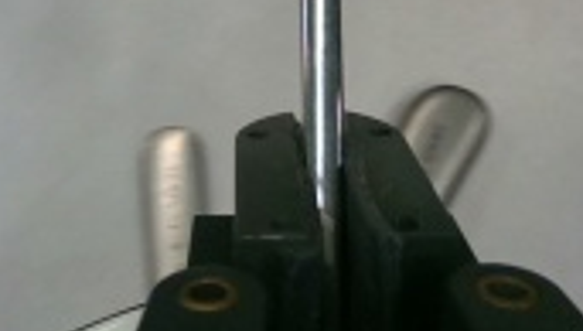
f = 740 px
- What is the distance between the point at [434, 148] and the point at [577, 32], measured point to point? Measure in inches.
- ~1.8 inches
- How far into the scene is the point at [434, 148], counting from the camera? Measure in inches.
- ~6.4 inches
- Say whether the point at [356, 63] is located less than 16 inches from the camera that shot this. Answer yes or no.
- Yes
